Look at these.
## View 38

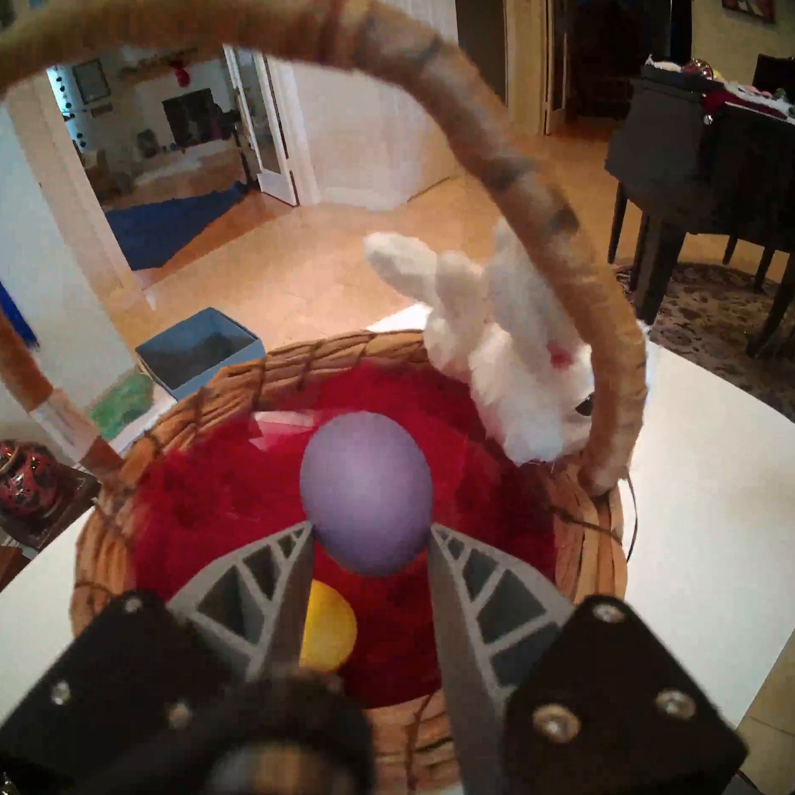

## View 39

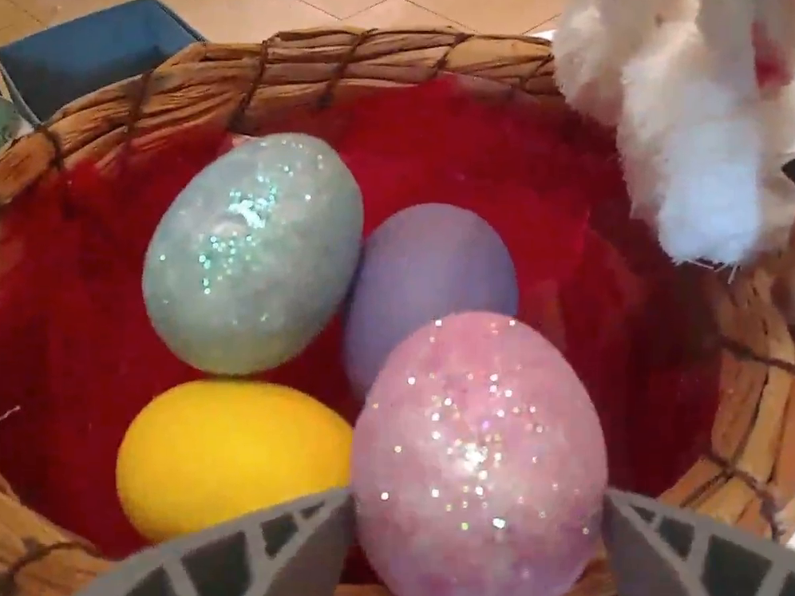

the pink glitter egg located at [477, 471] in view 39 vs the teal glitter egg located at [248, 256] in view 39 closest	the pink glitter egg
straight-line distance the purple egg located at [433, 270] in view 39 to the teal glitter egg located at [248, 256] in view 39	4 centimeters
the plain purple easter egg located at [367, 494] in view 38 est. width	4 centimeters
